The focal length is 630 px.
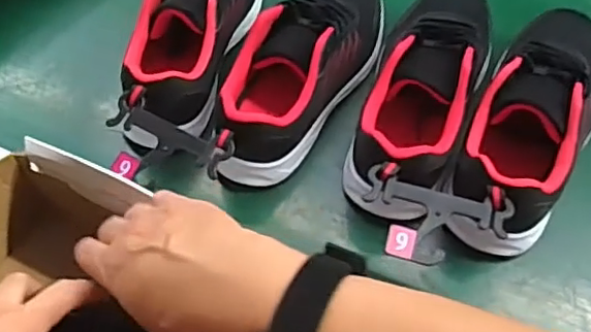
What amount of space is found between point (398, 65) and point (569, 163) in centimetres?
15.5

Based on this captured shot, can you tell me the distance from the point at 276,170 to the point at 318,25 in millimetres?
140

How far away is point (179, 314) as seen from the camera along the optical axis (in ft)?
1.003

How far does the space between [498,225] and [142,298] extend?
0.256m

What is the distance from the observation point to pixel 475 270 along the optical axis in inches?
20.69

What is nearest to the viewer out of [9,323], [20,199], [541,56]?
[9,323]

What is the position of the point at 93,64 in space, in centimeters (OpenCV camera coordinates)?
(-21.4, -10.8, 64.5)

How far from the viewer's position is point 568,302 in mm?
505

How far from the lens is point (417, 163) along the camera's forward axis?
1.579ft

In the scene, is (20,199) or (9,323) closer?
(9,323)

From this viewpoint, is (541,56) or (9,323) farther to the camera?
(541,56)

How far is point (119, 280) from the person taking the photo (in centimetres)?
33.6

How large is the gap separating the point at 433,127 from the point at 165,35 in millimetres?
269

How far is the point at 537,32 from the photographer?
59.8cm

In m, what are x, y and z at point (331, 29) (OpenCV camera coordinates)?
(0.031, -0.121, 0.542)

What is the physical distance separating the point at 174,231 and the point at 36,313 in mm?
86

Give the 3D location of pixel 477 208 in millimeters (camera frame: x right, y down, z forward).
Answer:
(129, 29, 459)

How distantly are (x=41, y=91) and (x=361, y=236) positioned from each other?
1.134ft

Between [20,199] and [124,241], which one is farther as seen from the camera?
[20,199]

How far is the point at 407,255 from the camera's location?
17.11 inches

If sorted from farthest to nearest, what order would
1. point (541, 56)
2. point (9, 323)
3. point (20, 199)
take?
point (541, 56)
point (20, 199)
point (9, 323)

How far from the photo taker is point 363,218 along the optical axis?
53.8cm

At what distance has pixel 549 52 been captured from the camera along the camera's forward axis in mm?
556
